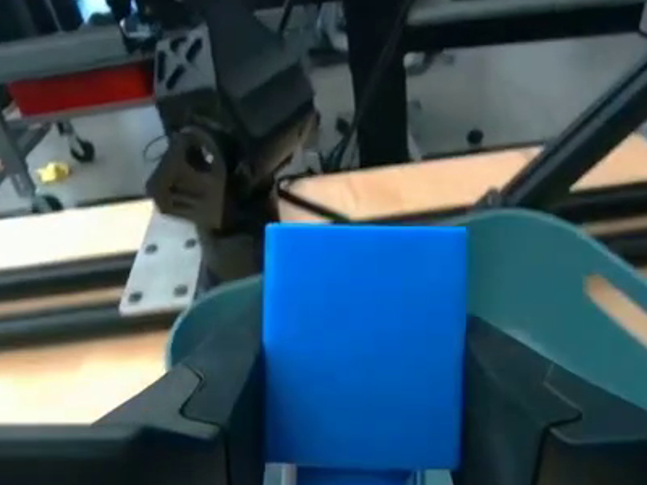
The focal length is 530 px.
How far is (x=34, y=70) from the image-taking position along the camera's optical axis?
1.826 metres

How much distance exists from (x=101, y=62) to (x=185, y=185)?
6.029 ft

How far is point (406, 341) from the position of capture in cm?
8.0

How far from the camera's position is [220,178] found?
278 mm

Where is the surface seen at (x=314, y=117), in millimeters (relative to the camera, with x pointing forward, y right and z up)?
(304, -6, 73)

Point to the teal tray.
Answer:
(621, 314)

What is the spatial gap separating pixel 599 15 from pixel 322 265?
0.719 metres

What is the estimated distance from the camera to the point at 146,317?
0.337m

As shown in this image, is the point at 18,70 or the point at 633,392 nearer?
the point at 633,392

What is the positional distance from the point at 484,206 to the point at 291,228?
25.4 cm

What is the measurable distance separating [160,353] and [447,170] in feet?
0.934

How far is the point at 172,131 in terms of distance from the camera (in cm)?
27.1

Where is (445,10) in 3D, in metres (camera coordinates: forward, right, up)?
(0.661, 0.153, 0.293)

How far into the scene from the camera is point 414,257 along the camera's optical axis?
79 mm

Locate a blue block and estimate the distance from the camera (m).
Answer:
(366, 338), 0.080 m

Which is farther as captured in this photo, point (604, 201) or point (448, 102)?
point (448, 102)

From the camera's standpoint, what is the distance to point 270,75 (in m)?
0.277

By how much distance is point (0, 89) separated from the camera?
79.39 inches

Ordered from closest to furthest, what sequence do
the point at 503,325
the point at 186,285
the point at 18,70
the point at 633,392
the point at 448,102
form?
the point at 633,392, the point at 503,325, the point at 186,285, the point at 18,70, the point at 448,102
